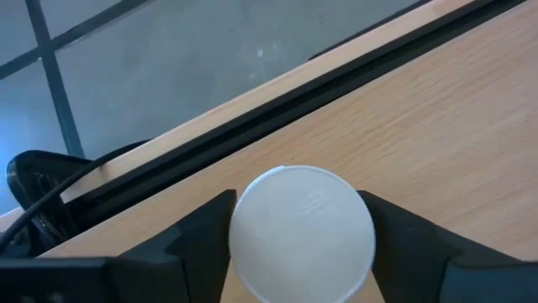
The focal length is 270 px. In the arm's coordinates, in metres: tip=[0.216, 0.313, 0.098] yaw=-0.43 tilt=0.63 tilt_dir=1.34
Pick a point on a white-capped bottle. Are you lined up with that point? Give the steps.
White-capped bottle: at (303, 231)
Spot straight below the gripper: (296, 201)
Gap right in the picture ≈ 0.003 m
Gap up in the picture ≈ -0.012 m
Picture right, in the arm's axes = (cos(yaw), sin(yaw)) = (cos(-0.43), sin(-0.43)) = (0.909, -0.417)
Picture up, in the arm's axes = (-sin(yaw), cos(yaw)) = (0.417, 0.909)
Move = gap right * picture right + gap up * picture up = 0.003 * (0.909, -0.417) + (-0.012) * (0.417, 0.909) = (-0.002, -0.012) m
Goal = tip + move = (0.216, 0.313) + (-0.002, -0.012) = (0.214, 0.301) m
Distance to move = sqrt((-0.002)^2 + (-0.012)^2) = 0.012 m
Lined up (within 0.02 m)? 0.012 < 0.02, so yes
